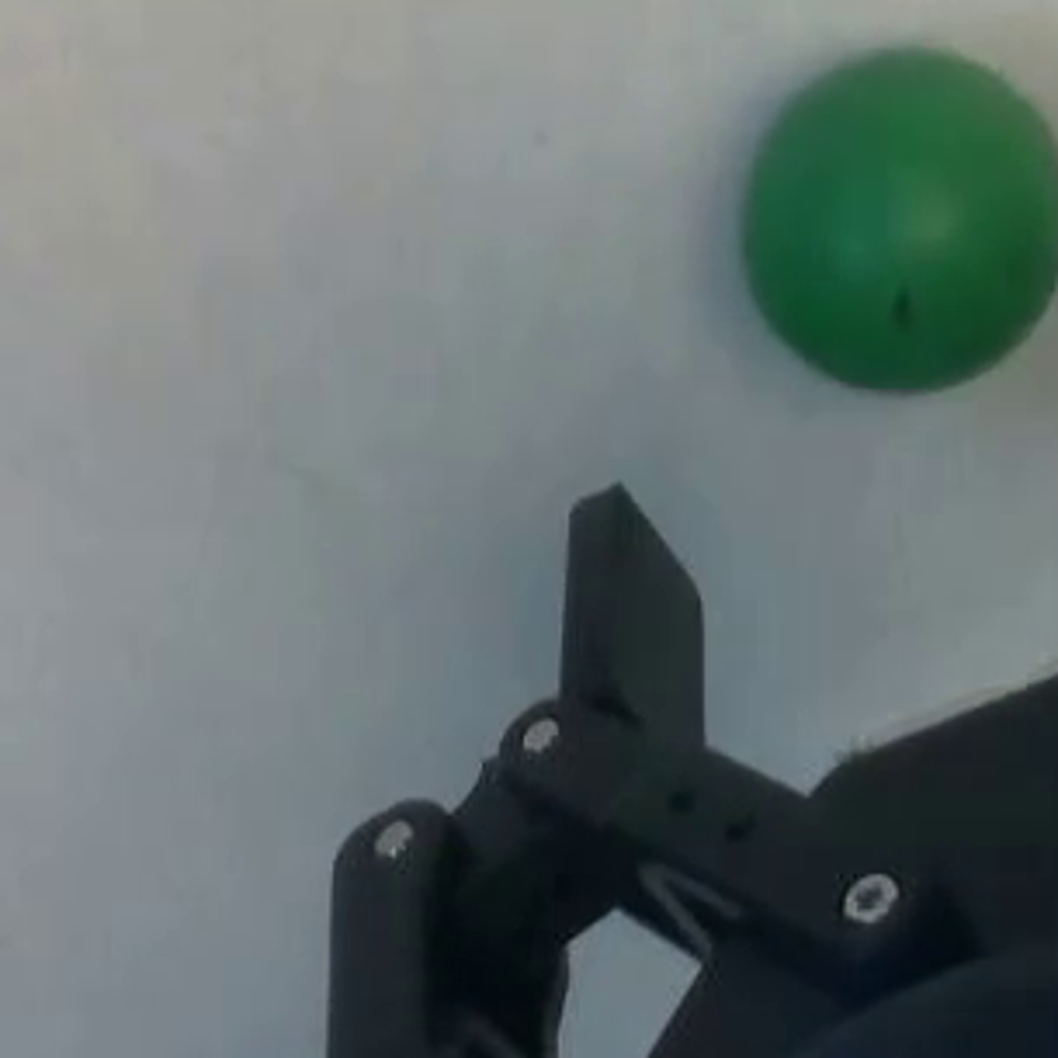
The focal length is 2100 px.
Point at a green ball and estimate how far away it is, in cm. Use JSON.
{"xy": [910, 189], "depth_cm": 26.0}
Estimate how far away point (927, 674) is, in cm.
36.1
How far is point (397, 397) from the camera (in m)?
0.323
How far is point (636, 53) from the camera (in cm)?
28.5
